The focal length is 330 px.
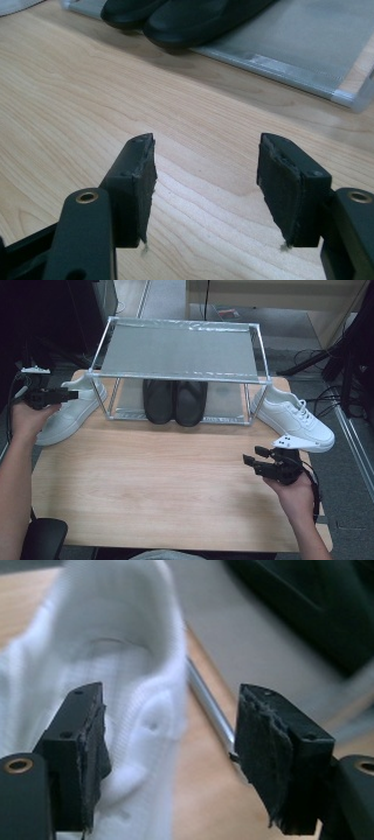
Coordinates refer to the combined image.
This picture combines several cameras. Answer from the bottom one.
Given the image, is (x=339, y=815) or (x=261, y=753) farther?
(x=261, y=753)

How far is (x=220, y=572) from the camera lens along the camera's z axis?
0.326 m

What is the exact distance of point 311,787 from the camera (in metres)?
0.082

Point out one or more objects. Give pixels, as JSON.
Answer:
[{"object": "shoe", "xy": [141, 753]}]

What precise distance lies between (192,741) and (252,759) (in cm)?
12.5

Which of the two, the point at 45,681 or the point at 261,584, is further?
the point at 261,584

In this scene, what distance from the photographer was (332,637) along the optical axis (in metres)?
0.276

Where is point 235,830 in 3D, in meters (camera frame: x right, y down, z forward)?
(0.028, 0.078, 0.204)

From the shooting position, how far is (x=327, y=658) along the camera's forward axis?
0.299m

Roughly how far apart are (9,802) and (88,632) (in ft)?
0.587

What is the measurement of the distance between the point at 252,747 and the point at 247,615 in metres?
0.222

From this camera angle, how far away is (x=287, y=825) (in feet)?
0.280

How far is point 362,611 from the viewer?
10.52 inches

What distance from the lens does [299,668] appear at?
0.286 meters

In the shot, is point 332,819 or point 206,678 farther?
point 206,678

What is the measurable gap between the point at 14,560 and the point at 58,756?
1391 millimetres

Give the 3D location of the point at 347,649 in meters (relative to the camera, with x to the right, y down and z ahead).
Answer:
(0.119, -0.038, 0.271)

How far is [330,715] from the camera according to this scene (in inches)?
10.52
